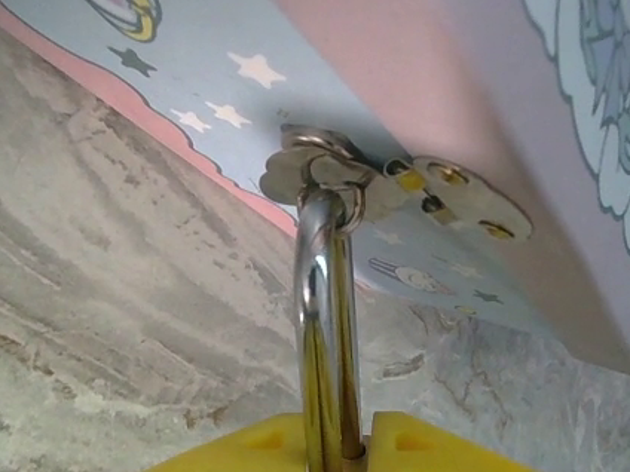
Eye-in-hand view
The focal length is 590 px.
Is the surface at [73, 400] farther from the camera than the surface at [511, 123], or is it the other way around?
the surface at [73, 400]
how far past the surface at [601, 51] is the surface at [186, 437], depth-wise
approx. 5.4 centimeters
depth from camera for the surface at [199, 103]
approx. 8.5 centimeters
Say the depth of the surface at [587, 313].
approx. 10.4 centimeters
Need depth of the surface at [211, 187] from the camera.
approx. 12.1 centimeters
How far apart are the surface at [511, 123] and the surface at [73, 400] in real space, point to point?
approx. 8.9 centimeters
